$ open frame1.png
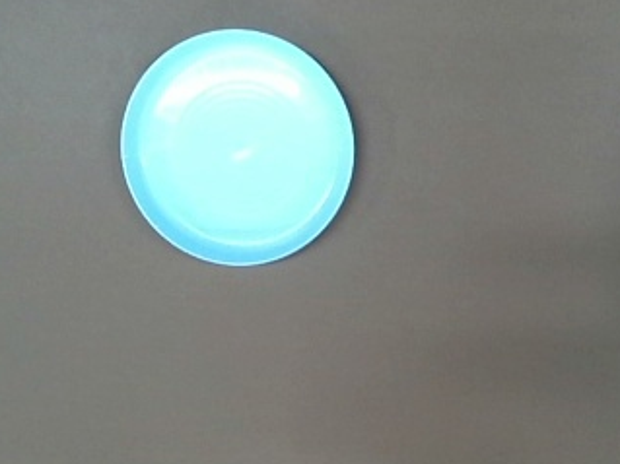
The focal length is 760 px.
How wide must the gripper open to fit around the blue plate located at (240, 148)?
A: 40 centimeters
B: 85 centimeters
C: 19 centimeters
C
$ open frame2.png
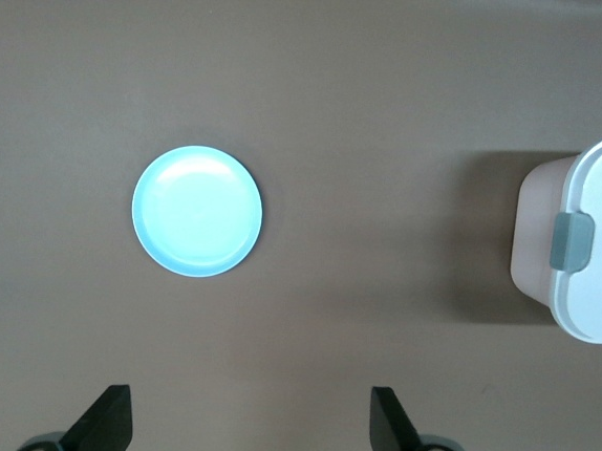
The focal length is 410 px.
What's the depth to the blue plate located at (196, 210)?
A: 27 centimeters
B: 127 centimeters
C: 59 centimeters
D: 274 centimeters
C
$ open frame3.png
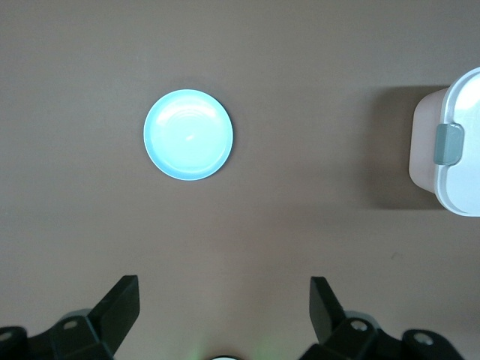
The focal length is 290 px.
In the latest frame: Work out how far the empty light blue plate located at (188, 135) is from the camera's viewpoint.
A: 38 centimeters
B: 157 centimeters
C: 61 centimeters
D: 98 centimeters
C
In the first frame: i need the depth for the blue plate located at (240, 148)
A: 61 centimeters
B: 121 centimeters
A
